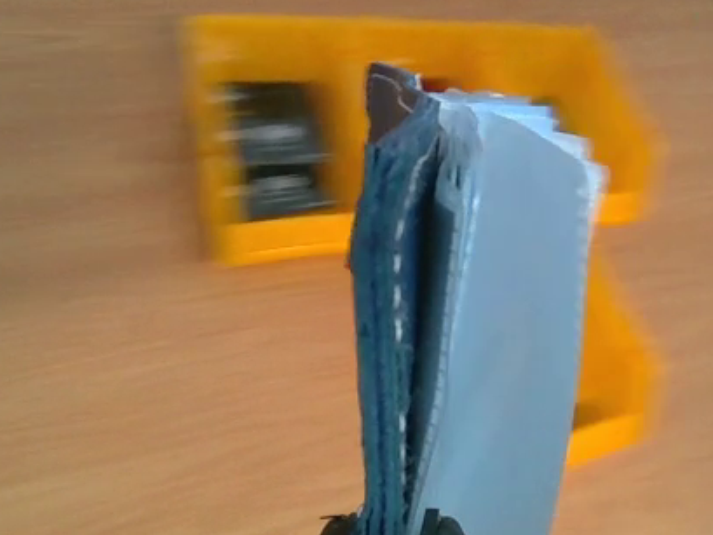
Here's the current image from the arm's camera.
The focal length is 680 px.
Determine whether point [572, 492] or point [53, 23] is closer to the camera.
point [572, 492]
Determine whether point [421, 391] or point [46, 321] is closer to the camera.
point [421, 391]
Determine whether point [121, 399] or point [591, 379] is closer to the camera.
point [121, 399]
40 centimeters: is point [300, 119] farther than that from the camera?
yes
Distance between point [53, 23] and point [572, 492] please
about 54.2 centimeters
